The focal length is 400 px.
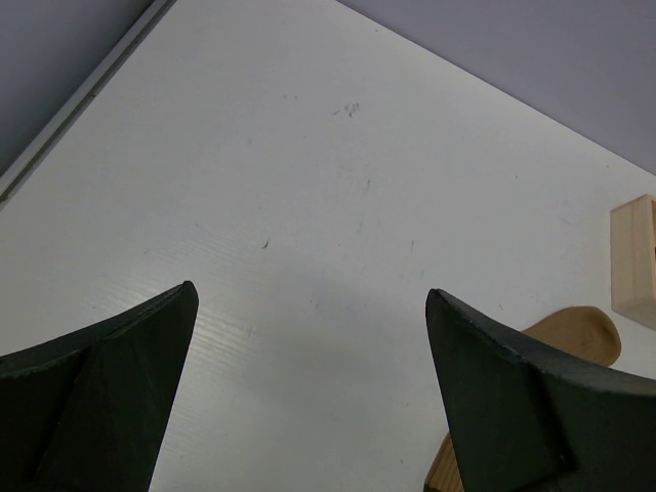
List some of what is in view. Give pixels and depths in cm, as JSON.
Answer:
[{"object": "white table", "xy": [306, 154], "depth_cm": 45.7}]

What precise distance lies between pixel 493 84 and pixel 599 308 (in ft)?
1.142

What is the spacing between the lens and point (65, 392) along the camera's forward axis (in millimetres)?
76

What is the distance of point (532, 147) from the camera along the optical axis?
22.62 inches

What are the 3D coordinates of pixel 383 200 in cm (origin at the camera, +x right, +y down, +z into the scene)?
(6.6, -5.6, 46.6)

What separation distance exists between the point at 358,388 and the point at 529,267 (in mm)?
273

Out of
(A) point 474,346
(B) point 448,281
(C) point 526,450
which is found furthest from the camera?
(B) point 448,281

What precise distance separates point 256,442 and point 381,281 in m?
0.197

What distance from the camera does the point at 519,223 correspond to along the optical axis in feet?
1.688

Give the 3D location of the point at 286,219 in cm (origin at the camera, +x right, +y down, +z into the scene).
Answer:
(-4.2, -3.0, 42.1)

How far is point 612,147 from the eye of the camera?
0.619m

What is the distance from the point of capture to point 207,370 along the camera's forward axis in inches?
13.73

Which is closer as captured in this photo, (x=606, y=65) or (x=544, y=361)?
(x=544, y=361)

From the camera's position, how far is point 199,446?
327 mm

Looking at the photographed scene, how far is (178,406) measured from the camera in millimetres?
332

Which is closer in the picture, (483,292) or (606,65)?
(483,292)

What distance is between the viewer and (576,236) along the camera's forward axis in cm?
53.9

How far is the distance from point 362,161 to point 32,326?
1.186 ft
